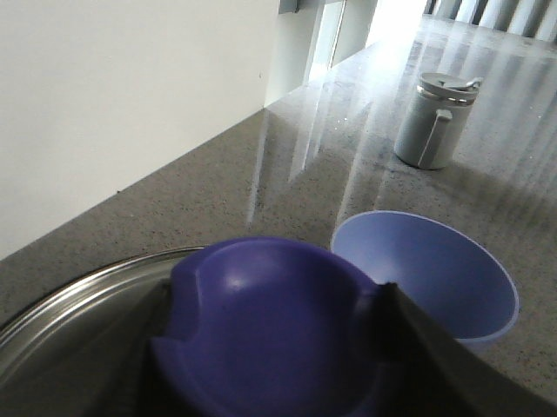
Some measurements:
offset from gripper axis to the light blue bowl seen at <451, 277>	16.5 cm to the right, 14.6 cm down
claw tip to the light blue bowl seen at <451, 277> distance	33.4 cm
